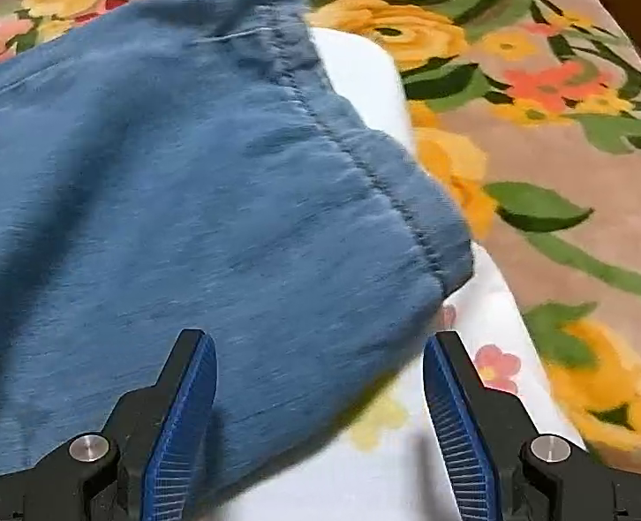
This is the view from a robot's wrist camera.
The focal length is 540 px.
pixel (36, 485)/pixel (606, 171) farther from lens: Pixel (606, 171)
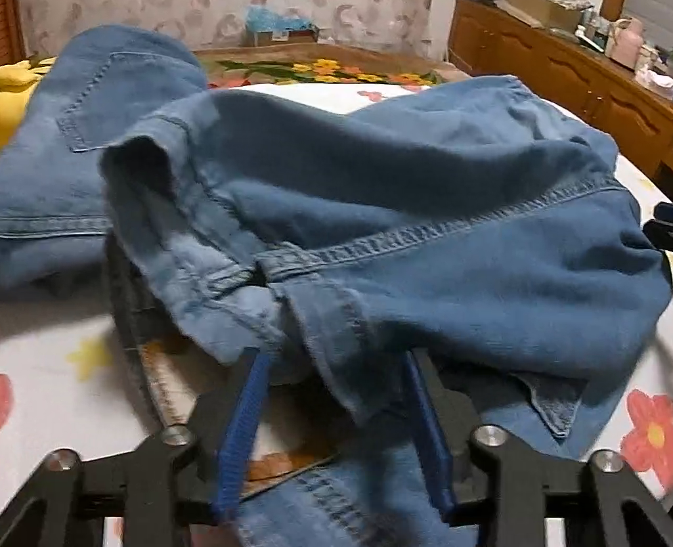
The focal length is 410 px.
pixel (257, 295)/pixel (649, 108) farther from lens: Pixel (649, 108)
